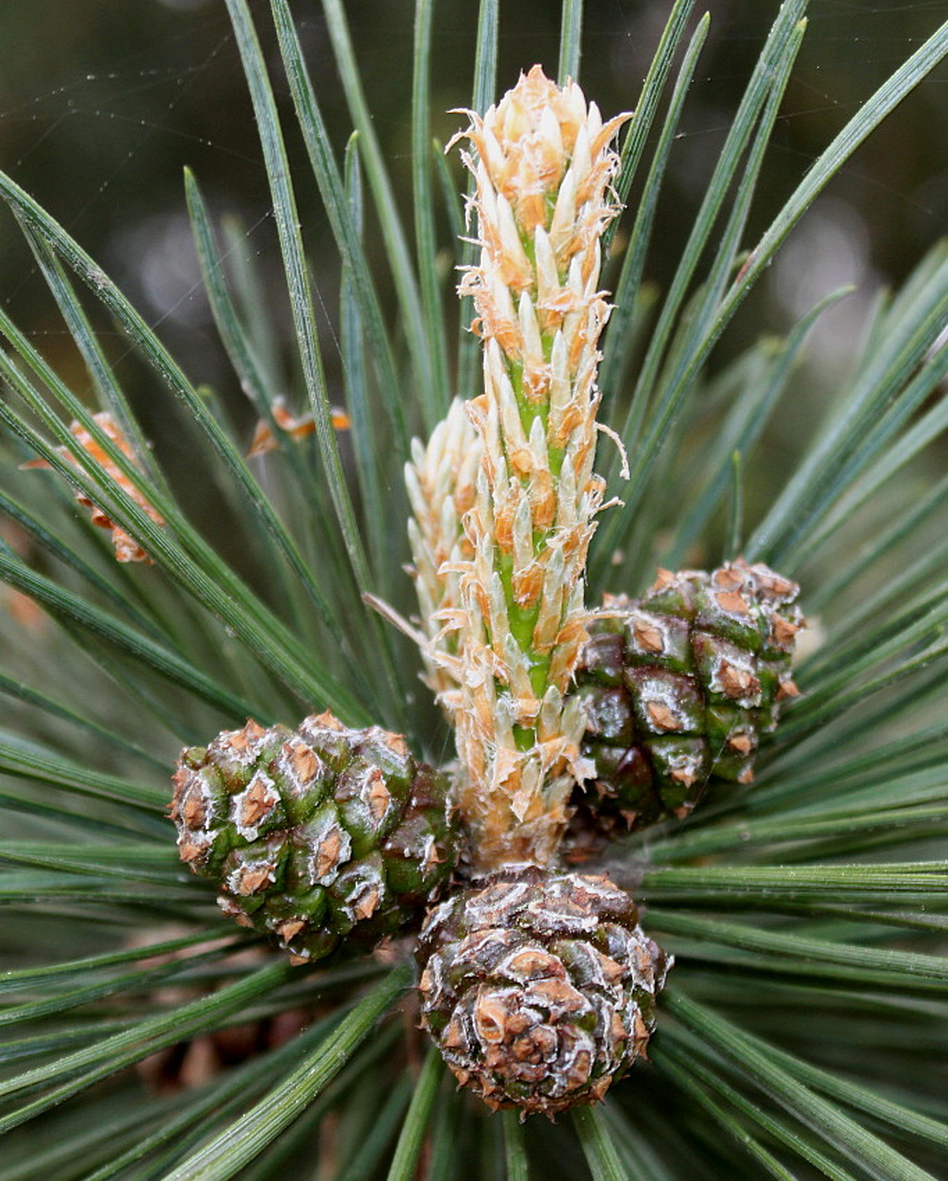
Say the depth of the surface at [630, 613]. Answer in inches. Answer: Roughly 5.6 inches.
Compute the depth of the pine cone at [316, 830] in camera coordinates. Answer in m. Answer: Roughly 0.126 meters.
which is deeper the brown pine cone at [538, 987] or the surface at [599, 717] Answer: The surface at [599, 717].
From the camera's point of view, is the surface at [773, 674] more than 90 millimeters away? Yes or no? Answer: Yes.
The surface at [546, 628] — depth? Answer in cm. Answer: Roughly 12.6 centimeters.
